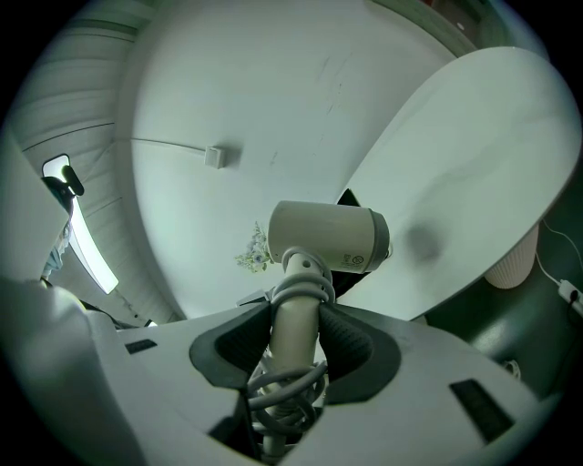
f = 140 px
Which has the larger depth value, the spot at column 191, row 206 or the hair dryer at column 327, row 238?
The spot at column 191, row 206, I'd say.
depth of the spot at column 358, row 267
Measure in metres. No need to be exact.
Roughly 0.12 metres.
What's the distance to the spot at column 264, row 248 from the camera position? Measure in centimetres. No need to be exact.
Roughly 61 centimetres.
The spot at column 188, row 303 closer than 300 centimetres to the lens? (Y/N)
Y.
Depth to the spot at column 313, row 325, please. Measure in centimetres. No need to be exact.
Maybe 9 centimetres.
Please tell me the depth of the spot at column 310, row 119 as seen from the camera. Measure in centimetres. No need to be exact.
That's 46 centimetres.
